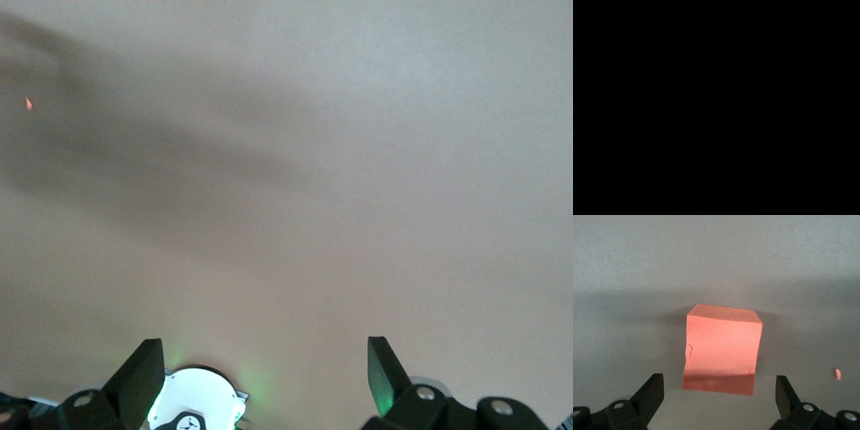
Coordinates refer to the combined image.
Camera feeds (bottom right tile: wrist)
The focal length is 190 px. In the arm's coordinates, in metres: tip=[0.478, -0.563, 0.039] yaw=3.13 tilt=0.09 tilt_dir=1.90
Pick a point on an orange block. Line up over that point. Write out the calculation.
Orange block: at (722, 350)
Spot straight below the gripper: (720, 386)
Error right in the picture ≈ 0.004 m
Error up in the picture ≈ 0.033 m
Picture right, in the arm's axes = (cos(yaw), sin(yaw)) = (cos(3.13), sin(3.13)) = (-1.000, 0.012)
Picture up, in the arm's axes = (-sin(yaw), cos(yaw)) = (-0.012, -1.000)
Move = error right × picture right + error up × picture up = 0.004 × (-1.000, 0.012) + 0.033 × (-0.012, -1.000) = (-0.004, -0.033) m
Goal = tip + move = (0.478, -0.563) + (-0.004, -0.033) = (0.474, -0.596) m
Length of the move = √((-0.004)² + (-0.033)²) = 0.033 m
Lined up already (within 0.02 m)? 0.033 ≥ 0.02, so no
